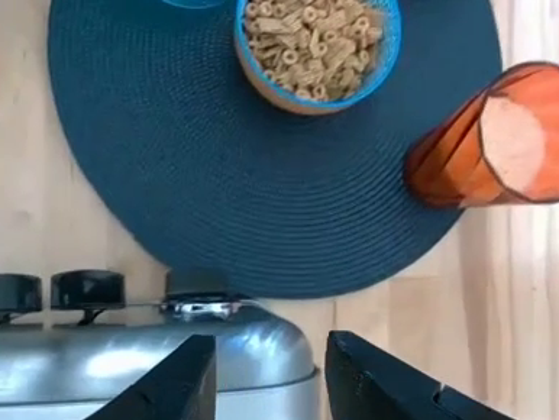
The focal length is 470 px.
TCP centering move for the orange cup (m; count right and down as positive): 0.19, -0.01
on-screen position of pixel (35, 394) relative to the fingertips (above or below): below
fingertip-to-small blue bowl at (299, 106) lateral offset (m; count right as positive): 0.04
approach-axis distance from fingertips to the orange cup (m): 0.24
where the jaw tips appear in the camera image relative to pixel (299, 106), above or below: below
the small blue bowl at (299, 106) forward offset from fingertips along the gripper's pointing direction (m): 0.26
